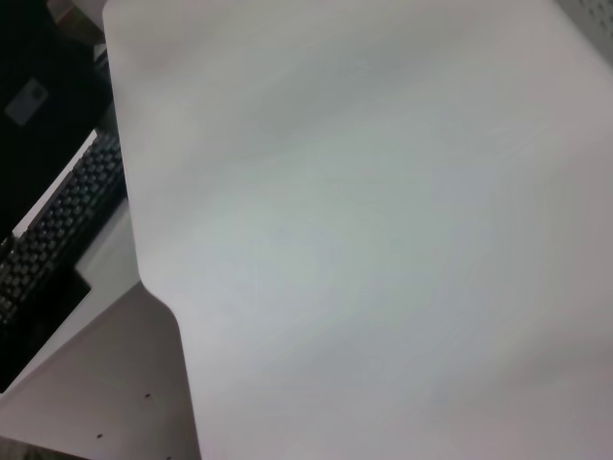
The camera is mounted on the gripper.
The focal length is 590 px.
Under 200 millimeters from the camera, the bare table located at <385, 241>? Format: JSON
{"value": false}
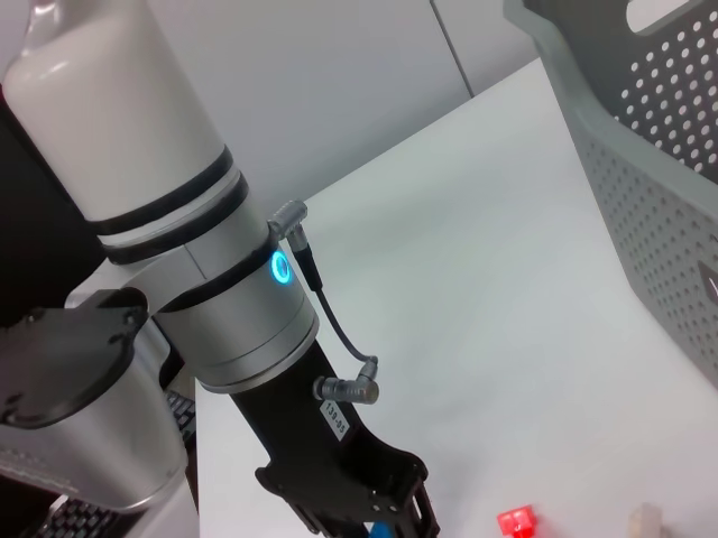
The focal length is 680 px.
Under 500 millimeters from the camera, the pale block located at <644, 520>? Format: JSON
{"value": true}
